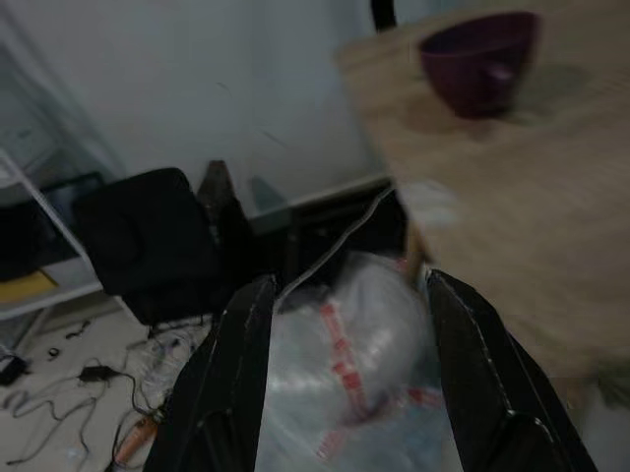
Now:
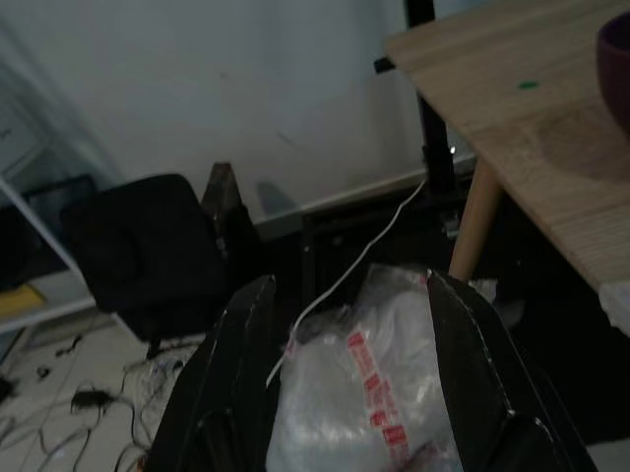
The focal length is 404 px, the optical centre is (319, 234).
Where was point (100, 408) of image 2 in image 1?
[105, 381]
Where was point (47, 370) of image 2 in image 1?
[58, 351]
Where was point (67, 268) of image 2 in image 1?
[77, 256]
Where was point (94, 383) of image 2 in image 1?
[100, 360]
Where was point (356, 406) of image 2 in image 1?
[323, 361]
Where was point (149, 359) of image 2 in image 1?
[149, 338]
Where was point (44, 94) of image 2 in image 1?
[60, 100]
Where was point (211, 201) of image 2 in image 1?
[205, 192]
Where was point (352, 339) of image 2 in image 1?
[326, 310]
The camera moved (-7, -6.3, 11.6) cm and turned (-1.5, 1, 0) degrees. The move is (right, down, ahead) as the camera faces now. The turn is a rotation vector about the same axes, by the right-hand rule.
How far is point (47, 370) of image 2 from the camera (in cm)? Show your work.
In image 1: (58, 351)
Lens distortion: small
With the camera's turn undone = (58, 351) rotated by (1.5, -1, 0) degrees = (50, 341)
Shift in y = 341 - 370 = -29 px
Pixels from centre = 341 - 234 = 107 px
Depth = (focal length * move down - pixels from centre * move ahead) / shift = (404 * (-6.3) - 107 * 11.6) / (-29) = (-2545.2 - 1241.2) / (-29) = -3786.4 / (-29) = 130.6 cm
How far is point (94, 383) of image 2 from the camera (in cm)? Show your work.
In image 1: (100, 360)
Lens distortion: small
With the camera's turn undone = (100, 360) rotated by (1.5, -1, 0) degrees = (93, 350)
Shift in y = 350 - 383 = -33 px
Pixels from centre = 350 - 234 = 116 px
Depth = (focal length * move down - pixels from centre * move ahead) / shift = (404 * (-6.3) - 116 * 11.6) / (-33) = (-2545.2 - 1345.6) / (-33) = -3890.8 / (-33) = 117.9 cm
